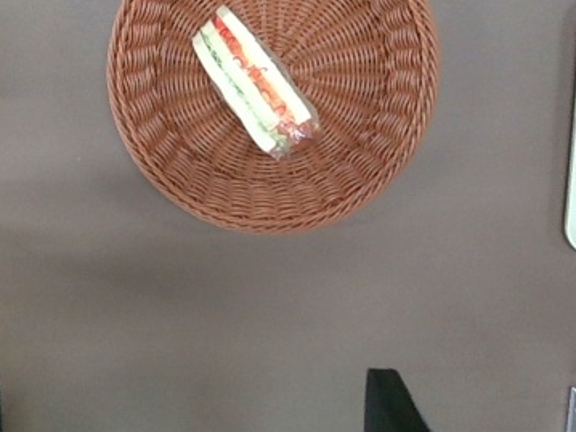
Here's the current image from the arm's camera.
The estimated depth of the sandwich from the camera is 52 centimetres.
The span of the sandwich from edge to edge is 5 centimetres.
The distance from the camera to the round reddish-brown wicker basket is 60 centimetres.
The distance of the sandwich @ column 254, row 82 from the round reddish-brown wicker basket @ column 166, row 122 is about 12 centimetres.
